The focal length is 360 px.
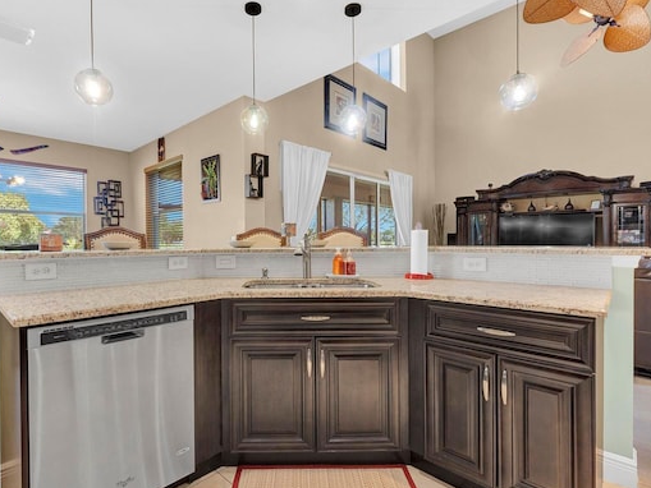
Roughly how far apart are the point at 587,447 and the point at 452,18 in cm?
273

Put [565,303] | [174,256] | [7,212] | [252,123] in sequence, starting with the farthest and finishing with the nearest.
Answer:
[7,212]
[252,123]
[174,256]
[565,303]

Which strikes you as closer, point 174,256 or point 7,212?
point 174,256

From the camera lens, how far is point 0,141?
4.66m

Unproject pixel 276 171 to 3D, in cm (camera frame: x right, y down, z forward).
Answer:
(-61, -87, 435)

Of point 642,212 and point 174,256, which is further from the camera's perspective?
point 642,212

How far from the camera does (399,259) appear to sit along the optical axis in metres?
2.37

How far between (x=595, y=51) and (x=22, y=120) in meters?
8.43

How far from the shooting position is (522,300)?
1.49 m

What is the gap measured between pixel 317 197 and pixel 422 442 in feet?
11.3

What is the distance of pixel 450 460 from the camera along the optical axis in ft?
5.41

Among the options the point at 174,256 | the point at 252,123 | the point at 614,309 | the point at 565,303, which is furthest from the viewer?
the point at 252,123

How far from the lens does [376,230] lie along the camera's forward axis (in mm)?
6220

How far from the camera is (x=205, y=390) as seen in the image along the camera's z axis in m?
1.62

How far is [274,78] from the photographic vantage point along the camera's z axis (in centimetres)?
357

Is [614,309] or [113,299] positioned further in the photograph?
[614,309]

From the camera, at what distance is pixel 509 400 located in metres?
1.49

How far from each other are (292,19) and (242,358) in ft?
7.85

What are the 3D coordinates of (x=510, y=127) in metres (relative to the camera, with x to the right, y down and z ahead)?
(3.30, -2.11, 6.94)

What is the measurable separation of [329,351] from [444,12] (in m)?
2.48

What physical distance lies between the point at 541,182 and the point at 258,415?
6.15m

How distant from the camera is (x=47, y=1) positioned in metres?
2.25

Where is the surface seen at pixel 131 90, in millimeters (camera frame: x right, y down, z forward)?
(-2068, -1630, 3668)
